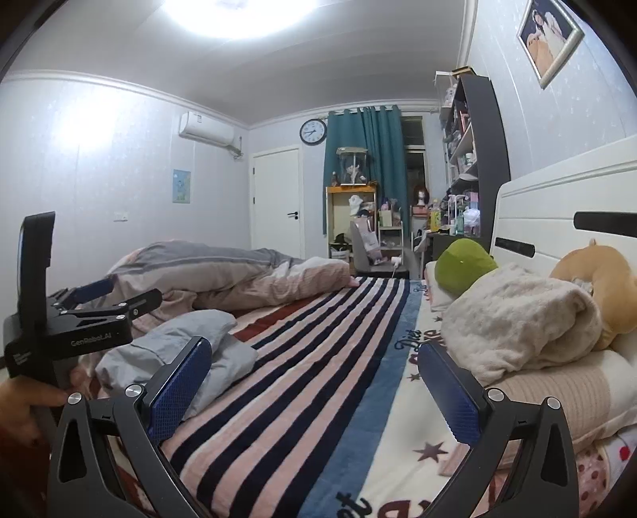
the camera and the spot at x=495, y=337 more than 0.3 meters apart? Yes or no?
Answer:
yes
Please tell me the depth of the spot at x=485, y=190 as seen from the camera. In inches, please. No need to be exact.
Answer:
I'd say 49 inches.
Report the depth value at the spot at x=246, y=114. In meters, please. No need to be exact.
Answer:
3.14 meters, roughly.
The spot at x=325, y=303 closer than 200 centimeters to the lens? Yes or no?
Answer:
yes
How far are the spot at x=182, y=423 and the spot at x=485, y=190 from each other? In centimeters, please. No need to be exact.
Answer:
That's roughly 183 centimeters.
